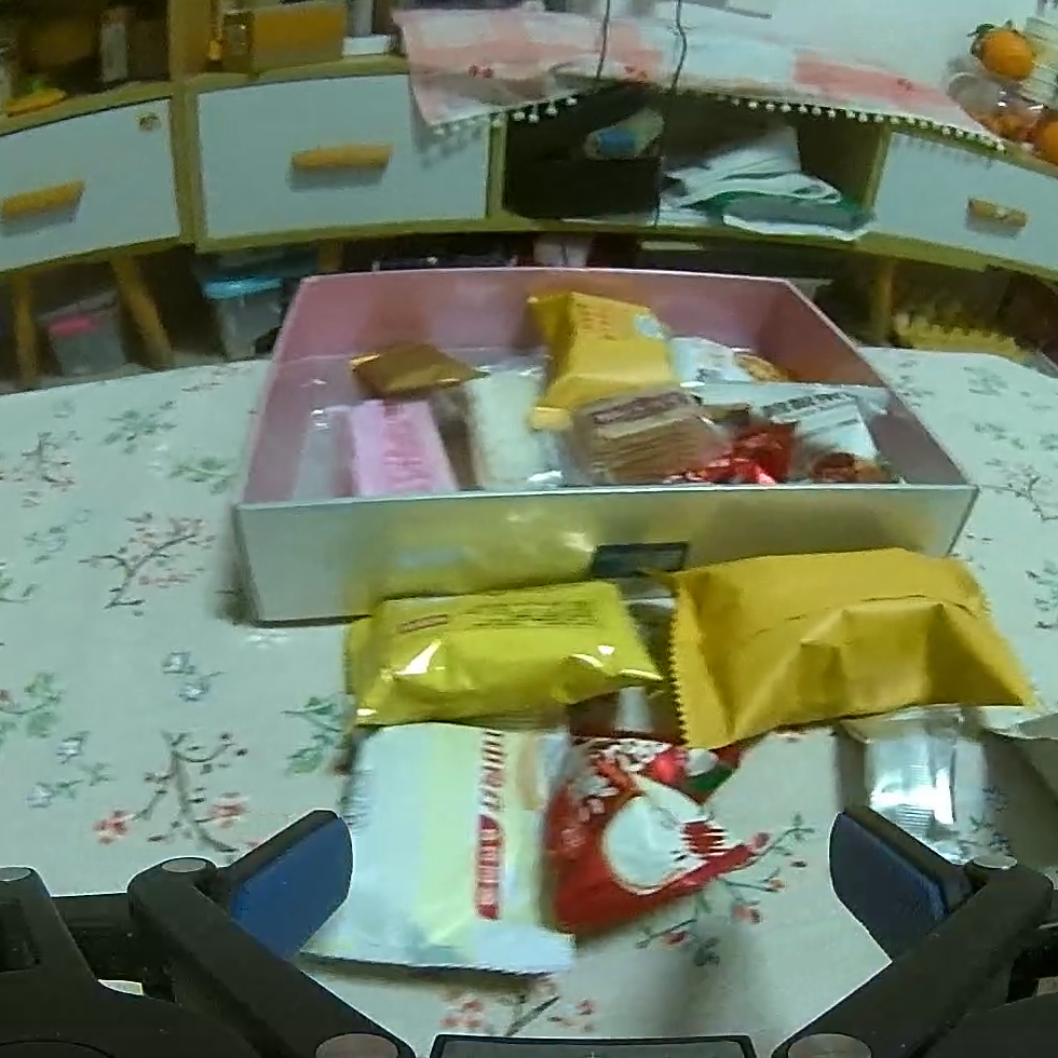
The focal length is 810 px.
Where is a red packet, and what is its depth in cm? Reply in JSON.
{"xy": [633, 841], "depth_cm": 17.1}
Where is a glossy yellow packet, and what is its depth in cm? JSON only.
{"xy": [776, 641], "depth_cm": 21.3}
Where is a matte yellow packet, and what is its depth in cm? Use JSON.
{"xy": [602, 344], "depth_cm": 31.2}
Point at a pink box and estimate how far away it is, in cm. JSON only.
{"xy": [321, 554], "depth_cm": 23.2}
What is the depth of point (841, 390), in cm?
30.7
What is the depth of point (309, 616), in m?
0.25
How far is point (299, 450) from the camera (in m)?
0.31
